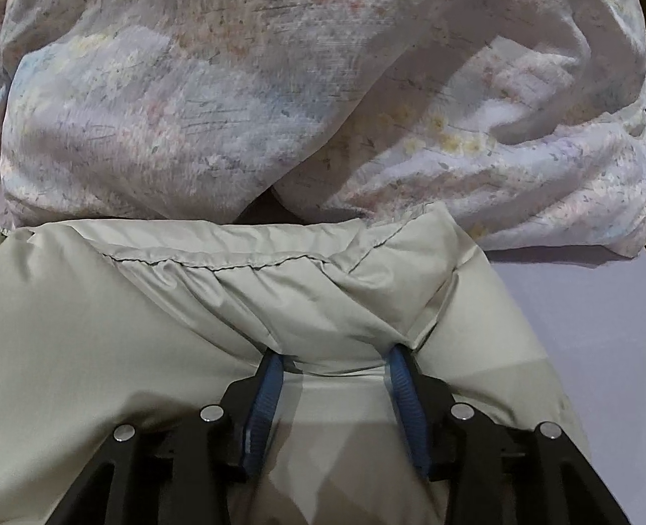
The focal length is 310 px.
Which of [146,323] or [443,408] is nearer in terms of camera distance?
[443,408]

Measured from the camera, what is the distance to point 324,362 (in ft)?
0.384

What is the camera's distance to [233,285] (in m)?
0.107

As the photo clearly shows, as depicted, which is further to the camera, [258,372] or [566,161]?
[566,161]

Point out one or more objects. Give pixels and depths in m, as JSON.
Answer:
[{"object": "beige jacket", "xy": [139, 328], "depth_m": 0.097}, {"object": "big crumpled floral quilt", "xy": [239, 79], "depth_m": 0.114}]

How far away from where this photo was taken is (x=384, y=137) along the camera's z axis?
144 mm

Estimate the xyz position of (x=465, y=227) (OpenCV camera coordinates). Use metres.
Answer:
(0.082, -0.021, 0.163)

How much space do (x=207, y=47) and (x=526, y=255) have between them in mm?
237

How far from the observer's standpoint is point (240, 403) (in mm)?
79

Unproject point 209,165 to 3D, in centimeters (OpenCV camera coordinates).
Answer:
(-5.3, -4.5, 13.1)

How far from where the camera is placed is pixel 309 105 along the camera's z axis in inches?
4.77

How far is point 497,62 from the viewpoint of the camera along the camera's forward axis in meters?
0.113

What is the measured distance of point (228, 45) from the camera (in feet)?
0.339

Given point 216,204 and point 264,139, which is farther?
point 216,204

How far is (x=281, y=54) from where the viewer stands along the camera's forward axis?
0.105 meters

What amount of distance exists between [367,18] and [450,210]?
0.351 feet

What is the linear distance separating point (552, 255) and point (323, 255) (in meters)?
0.195

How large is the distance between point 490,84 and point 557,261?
0.487 feet
